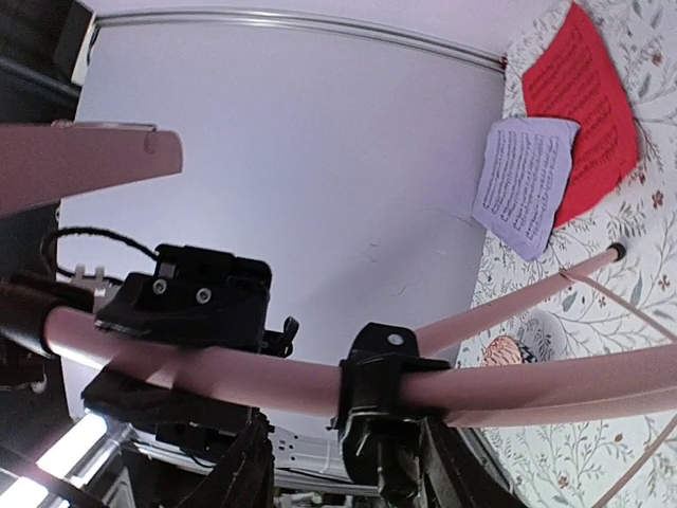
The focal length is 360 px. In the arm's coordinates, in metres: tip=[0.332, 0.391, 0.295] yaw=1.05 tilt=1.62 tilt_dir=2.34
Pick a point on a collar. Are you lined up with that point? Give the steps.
Collar: at (383, 373)
Going straight down, the gripper lands at: (344, 436)
Offset right in the picture ≈ 0.019 m
Offset up in the picture ≈ 0.006 m
Picture right, in the arm's axes = (cos(yaw), sin(yaw)) = (cos(1.05), sin(1.05)) = (0.498, 0.867)
Picture up, in the arm's axes = (-sin(yaw), cos(yaw)) = (-0.867, 0.498)
Move = offset right · picture right + offset up · picture up = 0.019 · (0.498, 0.867) + 0.006 · (-0.867, 0.498) = (0.004, 0.019) m
New position = tip + move = (0.332, 0.391) + (0.004, 0.019) = (0.336, 0.410) m
Distance to move = √(0.004² + 0.019²) = 0.019 m
Lined up (within 0.02 m)? 0.019 < 0.02, so yes
